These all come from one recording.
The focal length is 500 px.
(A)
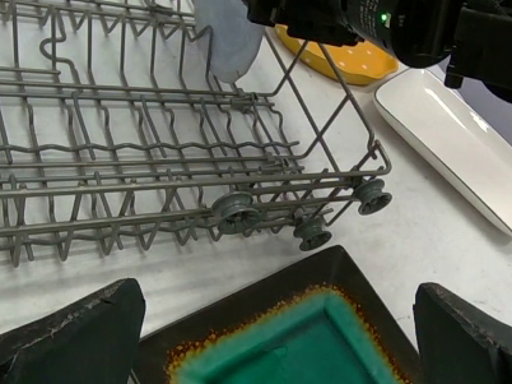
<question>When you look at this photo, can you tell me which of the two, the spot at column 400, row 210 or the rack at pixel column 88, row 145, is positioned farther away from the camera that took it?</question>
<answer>spot at column 400, row 210</answer>
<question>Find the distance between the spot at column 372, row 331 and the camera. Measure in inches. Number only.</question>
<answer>15.7</answer>
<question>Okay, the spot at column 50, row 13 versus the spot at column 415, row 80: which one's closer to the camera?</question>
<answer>spot at column 50, row 13</answer>
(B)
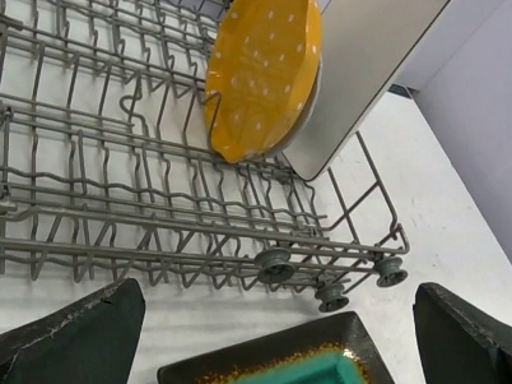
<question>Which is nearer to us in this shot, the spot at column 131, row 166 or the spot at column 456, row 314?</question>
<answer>spot at column 456, row 314</answer>
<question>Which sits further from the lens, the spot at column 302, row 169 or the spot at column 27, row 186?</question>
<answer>spot at column 302, row 169</answer>
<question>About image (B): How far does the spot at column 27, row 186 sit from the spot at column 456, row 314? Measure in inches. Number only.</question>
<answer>14.6</answer>
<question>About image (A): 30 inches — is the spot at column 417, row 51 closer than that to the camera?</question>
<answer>yep</answer>
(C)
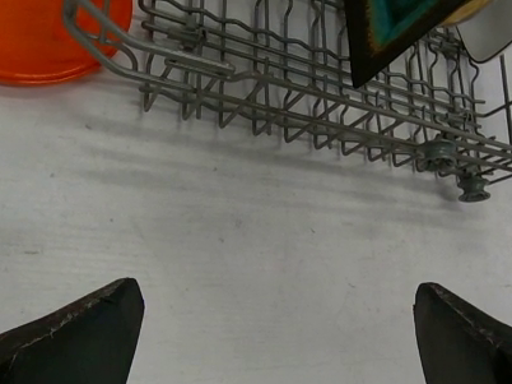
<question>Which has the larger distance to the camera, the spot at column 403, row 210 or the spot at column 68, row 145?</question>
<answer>spot at column 403, row 210</answer>
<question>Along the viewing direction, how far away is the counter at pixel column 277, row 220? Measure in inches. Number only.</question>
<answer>15.9</answer>
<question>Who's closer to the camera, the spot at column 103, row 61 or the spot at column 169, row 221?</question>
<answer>spot at column 103, row 61</answer>
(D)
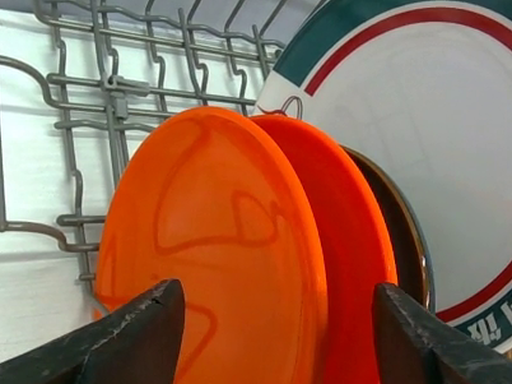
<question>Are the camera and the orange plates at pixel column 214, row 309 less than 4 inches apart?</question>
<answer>nope</answer>
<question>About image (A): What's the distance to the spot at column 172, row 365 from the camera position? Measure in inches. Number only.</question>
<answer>12.5</answer>
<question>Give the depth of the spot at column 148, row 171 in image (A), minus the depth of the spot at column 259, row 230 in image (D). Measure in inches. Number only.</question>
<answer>10.1</answer>
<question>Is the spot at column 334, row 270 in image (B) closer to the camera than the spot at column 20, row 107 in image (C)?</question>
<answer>nope</answer>
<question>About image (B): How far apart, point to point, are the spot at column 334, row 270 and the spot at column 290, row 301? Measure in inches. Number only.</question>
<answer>2.0</answer>
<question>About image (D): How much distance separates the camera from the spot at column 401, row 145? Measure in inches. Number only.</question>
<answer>9.9</answer>
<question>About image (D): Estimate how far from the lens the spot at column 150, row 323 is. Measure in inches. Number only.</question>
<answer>4.7</answer>
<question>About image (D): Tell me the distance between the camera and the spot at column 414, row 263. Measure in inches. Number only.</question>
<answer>7.1</answer>
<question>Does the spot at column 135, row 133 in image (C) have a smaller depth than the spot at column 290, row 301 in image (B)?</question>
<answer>yep</answer>
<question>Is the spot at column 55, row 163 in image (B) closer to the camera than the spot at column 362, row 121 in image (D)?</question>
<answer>nope</answer>
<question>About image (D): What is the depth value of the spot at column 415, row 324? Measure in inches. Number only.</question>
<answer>4.0</answer>
